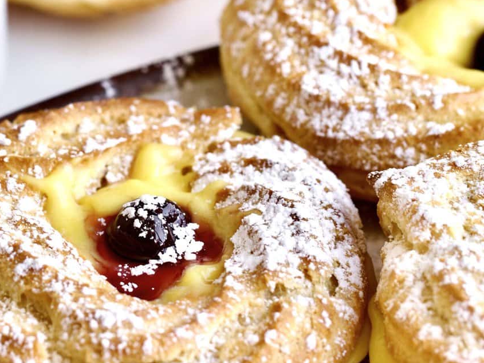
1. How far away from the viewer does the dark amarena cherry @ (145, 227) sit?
approximately 34 cm
